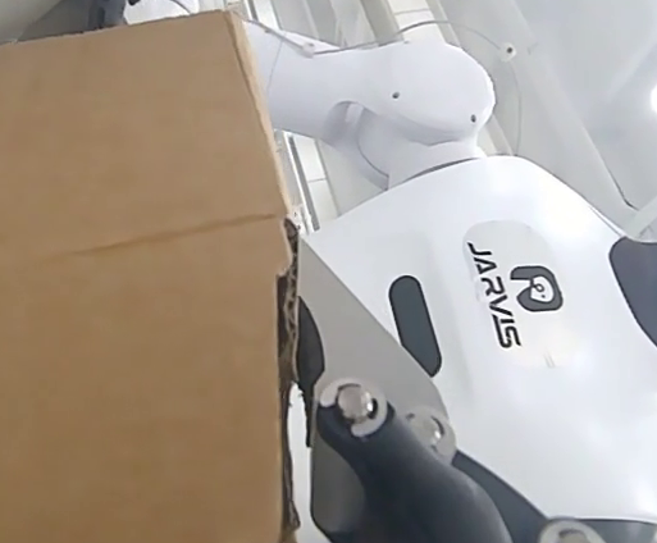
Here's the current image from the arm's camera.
farther from camera: the spot at pixel (101, 5) than the spot at pixel (319, 238)? Reply YES or NO. NO
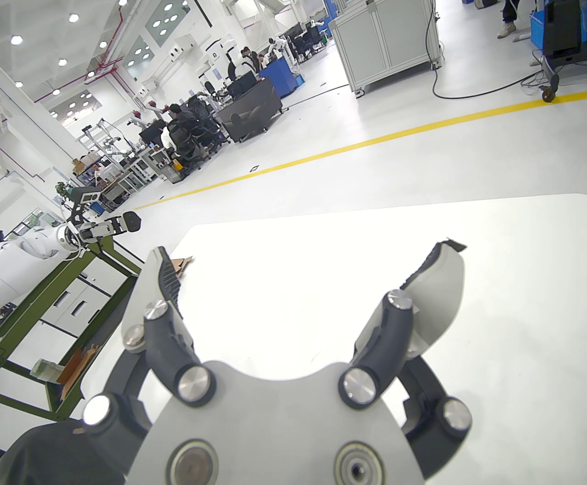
farther from camera: the spot at pixel (246, 92) than the carton at (182, 263)? Reply YES or NO. YES
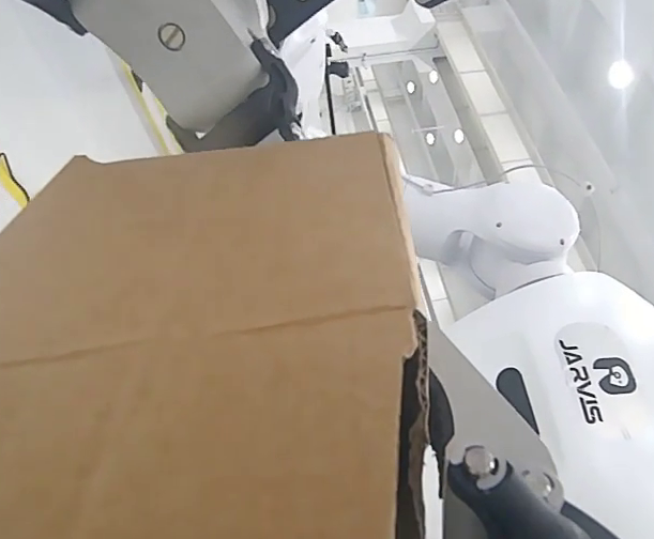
farther from camera: the spot at pixel (630, 140) than the spot at pixel (10, 98)? Reply YES or NO. YES
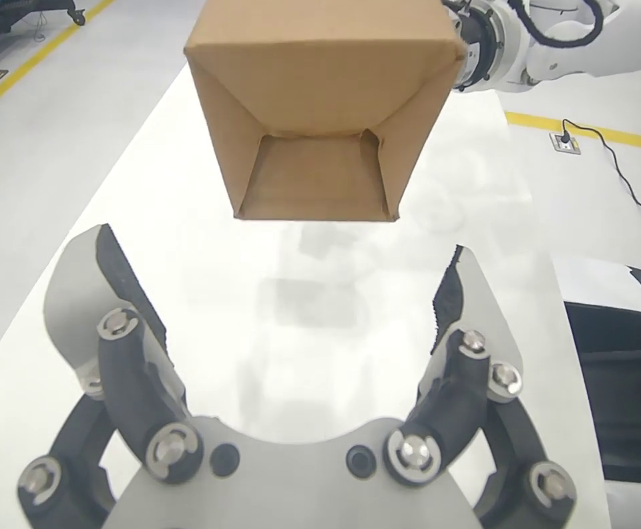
farther from camera: the spot at pixel (302, 241) than the carton at (315, 83)? Reply YES or NO. YES
